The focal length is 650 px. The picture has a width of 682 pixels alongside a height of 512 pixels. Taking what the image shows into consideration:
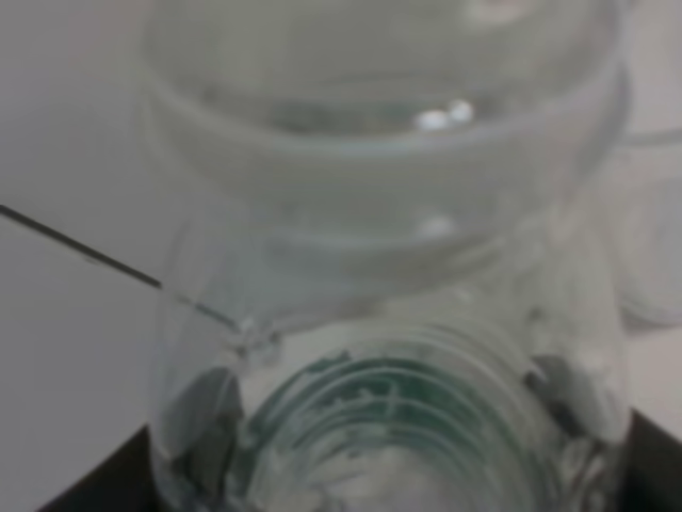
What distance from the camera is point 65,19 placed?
0.819 ft

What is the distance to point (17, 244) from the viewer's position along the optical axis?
0.264 metres

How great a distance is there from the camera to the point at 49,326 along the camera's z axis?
0.266 m

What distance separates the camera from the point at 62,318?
266 millimetres

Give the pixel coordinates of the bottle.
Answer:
(384,321)

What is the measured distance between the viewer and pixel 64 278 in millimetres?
265

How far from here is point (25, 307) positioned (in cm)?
26.6

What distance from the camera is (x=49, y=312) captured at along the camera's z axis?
0.266 metres
